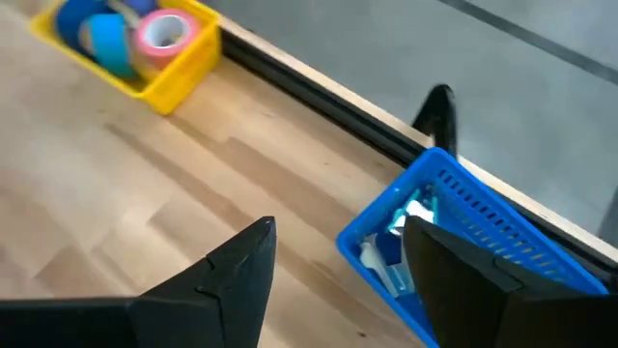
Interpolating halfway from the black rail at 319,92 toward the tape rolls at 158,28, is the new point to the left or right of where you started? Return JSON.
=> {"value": "left"}
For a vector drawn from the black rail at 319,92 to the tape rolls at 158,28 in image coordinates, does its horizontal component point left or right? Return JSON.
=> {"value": "left"}
